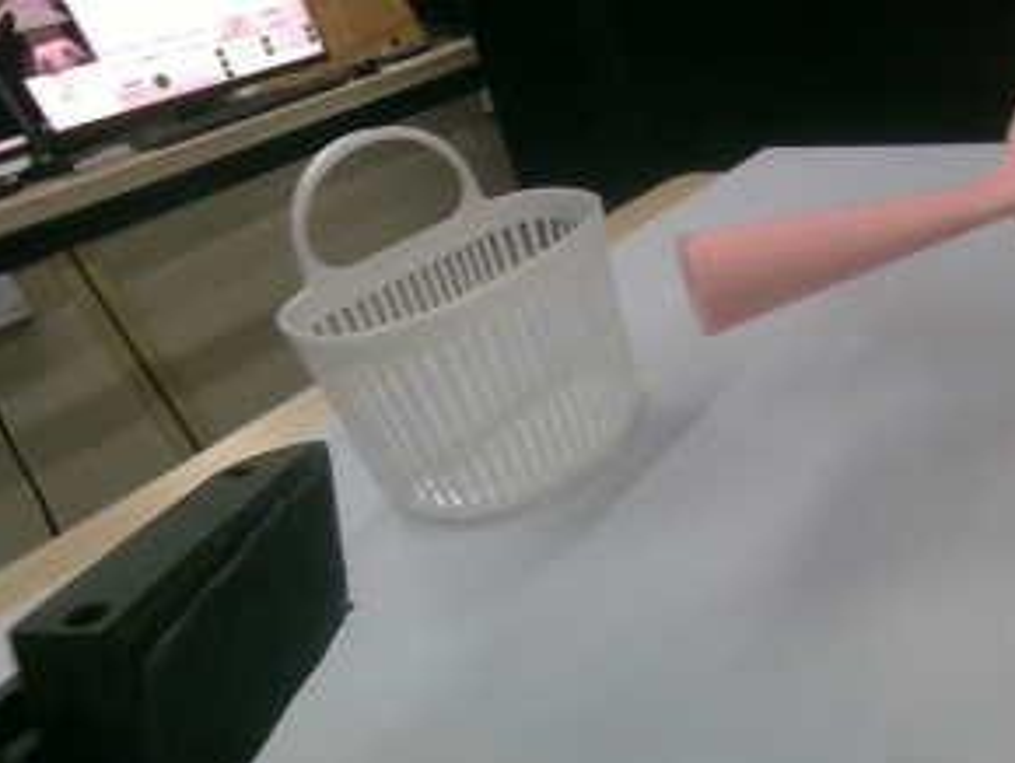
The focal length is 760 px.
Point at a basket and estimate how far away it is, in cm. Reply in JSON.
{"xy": [463, 344], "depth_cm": 26.0}
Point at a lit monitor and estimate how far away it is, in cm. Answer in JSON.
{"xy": [155, 43], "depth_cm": 147.8}
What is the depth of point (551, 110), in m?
1.415
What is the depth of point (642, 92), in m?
1.429
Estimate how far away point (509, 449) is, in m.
0.288
